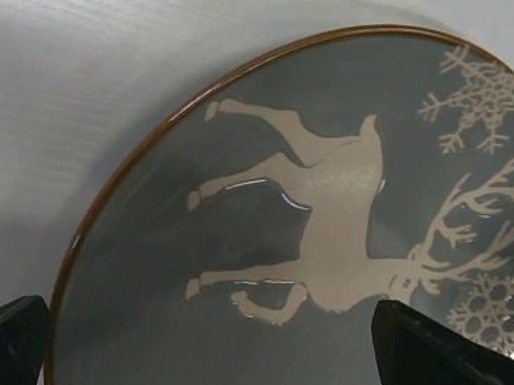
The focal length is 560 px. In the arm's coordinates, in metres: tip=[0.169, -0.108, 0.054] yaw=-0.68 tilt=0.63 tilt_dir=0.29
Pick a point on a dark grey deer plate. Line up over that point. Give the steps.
Dark grey deer plate: at (367, 164)
Going straight down, the gripper lands at: (176, 265)
Error right in the picture ~ 0.068 m
Error up in the picture ~ 0.027 m
Picture right, in the arm's axes = (cos(yaw), sin(yaw)) = (cos(-0.68), sin(-0.68)) = (0.778, -0.629)
Picture up, in the arm's axes = (-sin(yaw), cos(yaw)) = (0.629, 0.778)
Move = error right * picture right + error up * picture up = 0.068 * (0.778, -0.629) + 0.027 * (0.629, 0.778) = (0.070, -0.022) m
Goal = tip + move = (0.169, -0.108) + (0.070, -0.022) = (0.239, -0.130) m
Length of the move = sqrt(0.070**2 + (-0.022)**2) = 0.073 m
Lined up before the move (within 0.02 m)? 0.073 >= 0.02, so no
